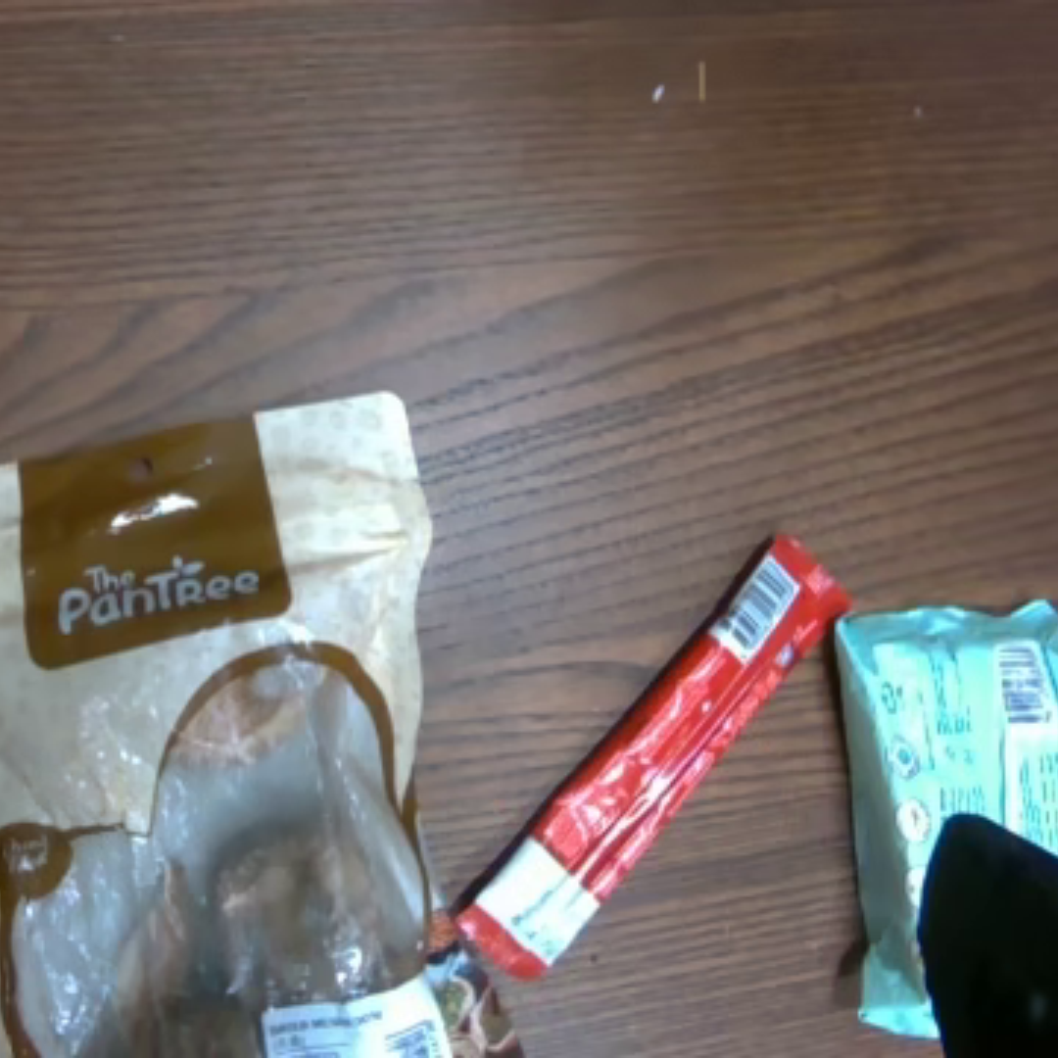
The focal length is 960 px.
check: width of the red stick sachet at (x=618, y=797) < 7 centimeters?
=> Yes.
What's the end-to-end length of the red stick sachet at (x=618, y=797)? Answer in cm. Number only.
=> 15.8
